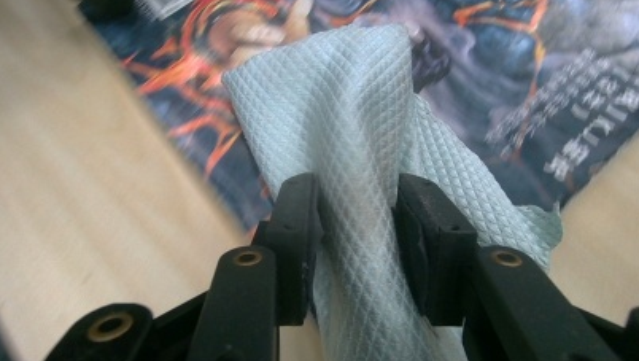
sensor-to-pale grey cloth @ x=361, y=139 distance: 8 cm.
range to the surface at x=310, y=59: 10 cm.
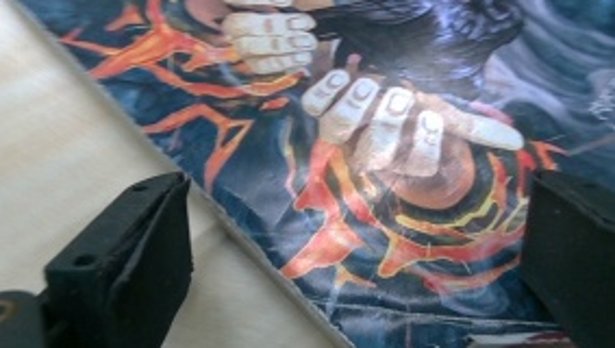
sensor-to-magazine @ x=403, y=90 distance: 13 cm.
range to the surface at x=576, y=79: 13 cm.
